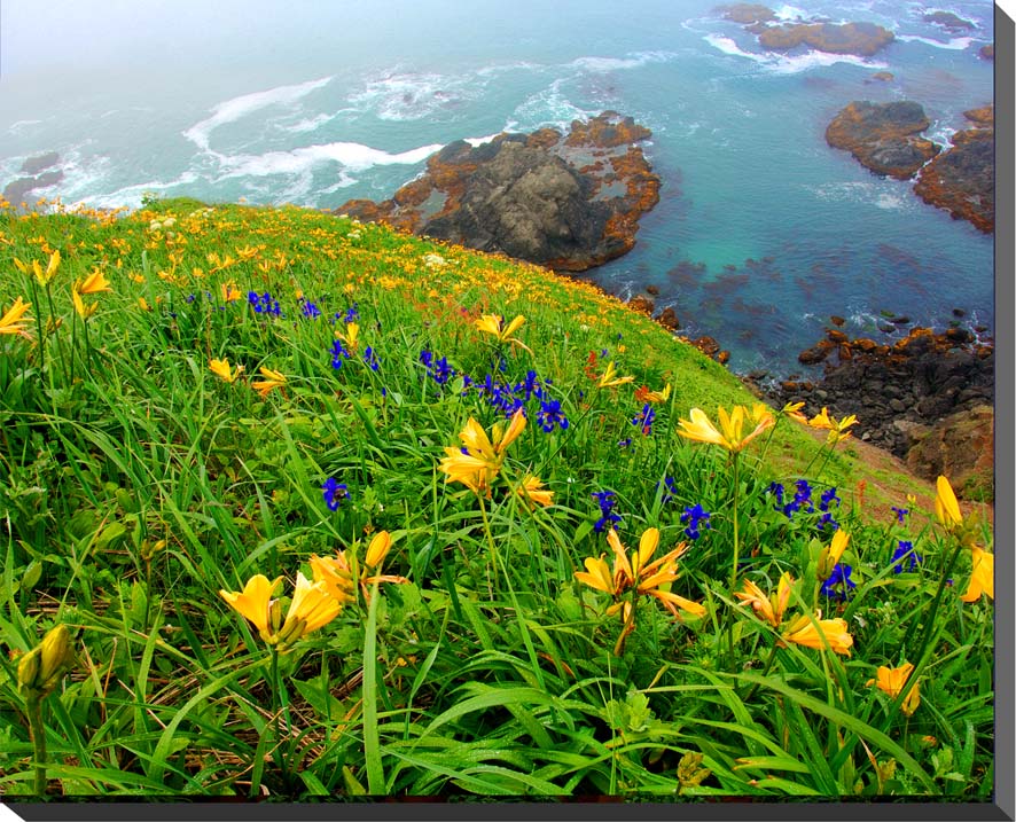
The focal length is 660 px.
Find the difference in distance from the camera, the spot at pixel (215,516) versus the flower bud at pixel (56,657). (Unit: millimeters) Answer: 316
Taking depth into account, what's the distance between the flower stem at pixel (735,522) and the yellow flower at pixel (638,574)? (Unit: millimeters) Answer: 100
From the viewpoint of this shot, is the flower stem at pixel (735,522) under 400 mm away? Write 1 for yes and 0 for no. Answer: 0
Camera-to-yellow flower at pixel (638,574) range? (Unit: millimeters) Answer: 536
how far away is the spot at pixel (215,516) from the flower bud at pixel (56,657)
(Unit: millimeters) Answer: 321
